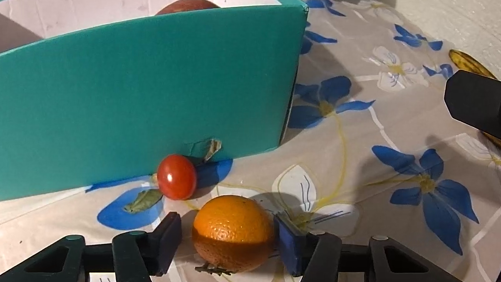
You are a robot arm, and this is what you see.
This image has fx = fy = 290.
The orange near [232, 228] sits 0.126 m from the camera.
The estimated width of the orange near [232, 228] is 0.039 m.
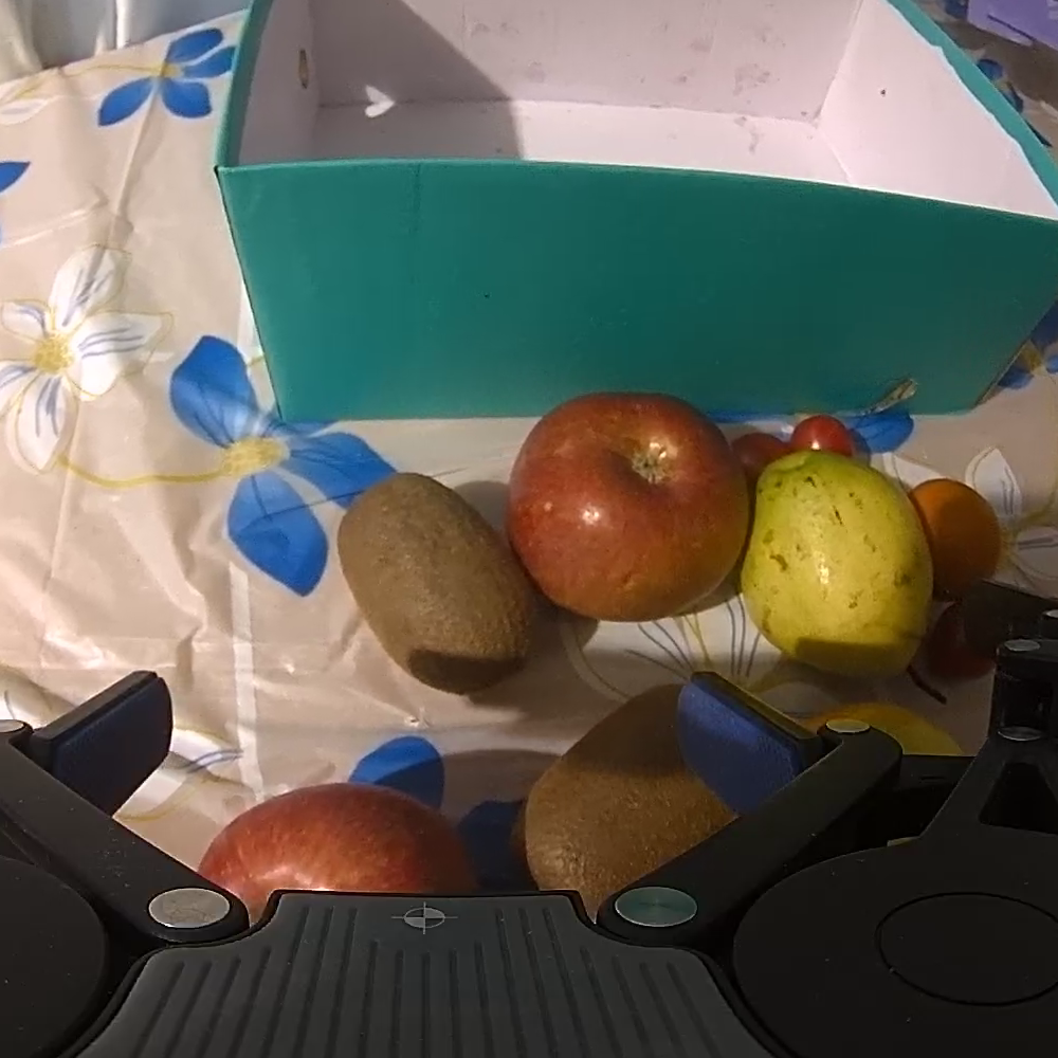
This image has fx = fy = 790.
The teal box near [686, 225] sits 0.193 m from the camera.
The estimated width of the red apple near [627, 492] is 0.066 m.
